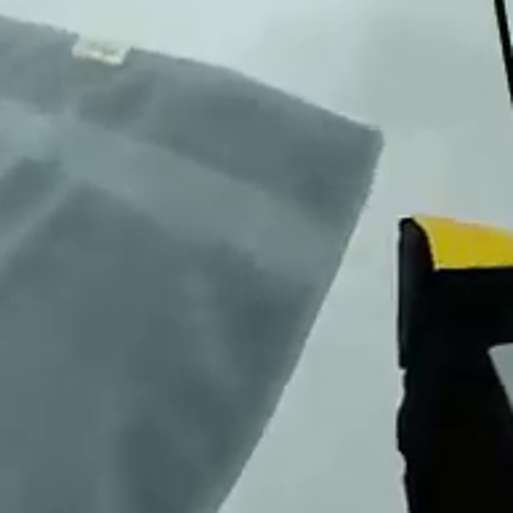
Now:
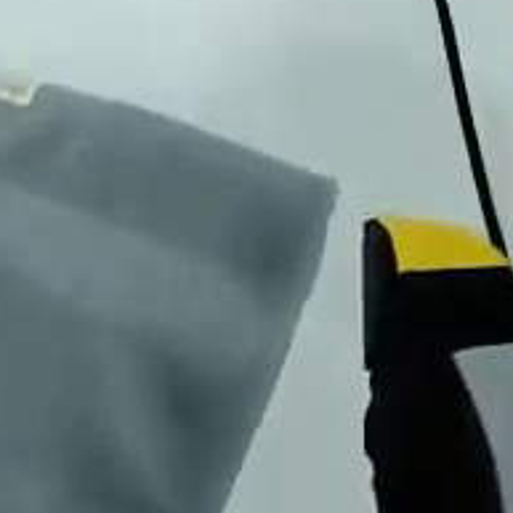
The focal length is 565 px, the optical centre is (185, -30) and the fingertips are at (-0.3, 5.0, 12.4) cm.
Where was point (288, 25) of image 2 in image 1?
[347, 6]
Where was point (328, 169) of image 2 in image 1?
[375, 121]
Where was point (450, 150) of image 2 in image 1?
[498, 124]
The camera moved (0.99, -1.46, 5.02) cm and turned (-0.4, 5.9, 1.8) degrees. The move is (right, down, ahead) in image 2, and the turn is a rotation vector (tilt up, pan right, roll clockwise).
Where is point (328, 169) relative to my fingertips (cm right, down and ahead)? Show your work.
Match in image 1: (375, 121)
Lens distortion: large, but it has little effect on this depth
Corrected for the turn = (375, 121) rotated by (0.4, -5.9, -1.8) degrees = (316, 108)
Parallax in y = 108 - 169 = -61 px
Pixels from centre = 108 - (-30) = 138 px
Depth = (focal length * move down - pixels from centre * move ahead) / parallax = (565 * (-1.46) - 138 * 5.02) / (-61) = (-824.9 - 692.76) / (-61) = -1517.66 / (-61) = 24.9 cm
Right of the camera ~ 6.8 cm
Down from the camera ~ 9.4 cm
Offset = (right, down, depth) - fingertips = (6.8, 9.4, 24.9) - (-0.3, 5.0, 12.4) = (7.1, 4.4, 12.5) cm
Would closing now pinch that exact spot? no
